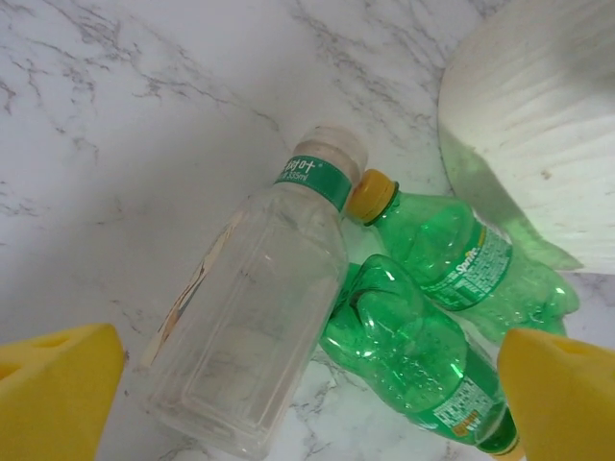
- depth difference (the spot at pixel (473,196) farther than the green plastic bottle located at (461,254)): 65 mm
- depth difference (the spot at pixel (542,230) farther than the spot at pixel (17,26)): 71 mm
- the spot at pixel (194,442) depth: 187 mm
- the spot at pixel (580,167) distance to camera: 200 mm
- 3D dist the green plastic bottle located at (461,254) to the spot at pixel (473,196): 83 mm
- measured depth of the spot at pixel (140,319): 182 mm
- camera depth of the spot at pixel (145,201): 189 mm
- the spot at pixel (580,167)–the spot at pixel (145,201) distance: 230 mm
